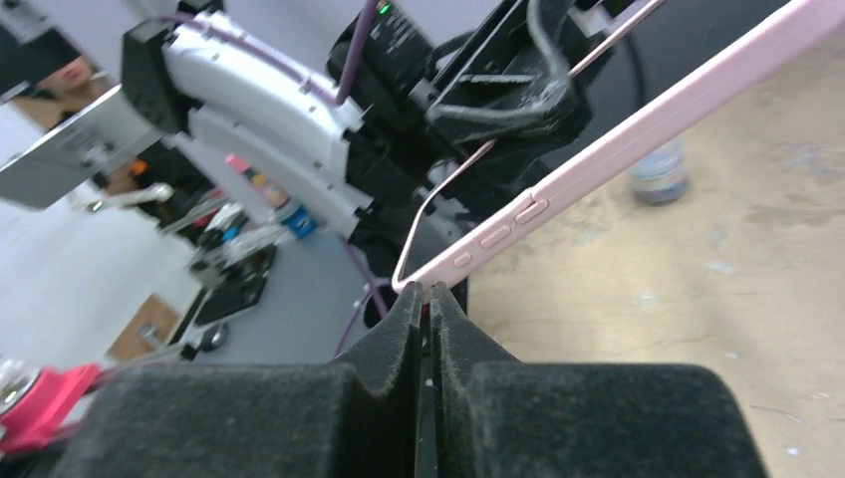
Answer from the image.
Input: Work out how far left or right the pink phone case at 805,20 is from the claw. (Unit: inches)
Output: 3.5 inches to the right
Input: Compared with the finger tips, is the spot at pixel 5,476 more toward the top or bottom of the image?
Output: bottom
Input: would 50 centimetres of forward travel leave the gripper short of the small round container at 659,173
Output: nope
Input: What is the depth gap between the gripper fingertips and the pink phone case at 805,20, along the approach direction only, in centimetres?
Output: 2.1 centimetres
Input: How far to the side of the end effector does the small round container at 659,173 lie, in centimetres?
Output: 23.0 centimetres to the right
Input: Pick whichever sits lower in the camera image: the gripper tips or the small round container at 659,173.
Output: the gripper tips
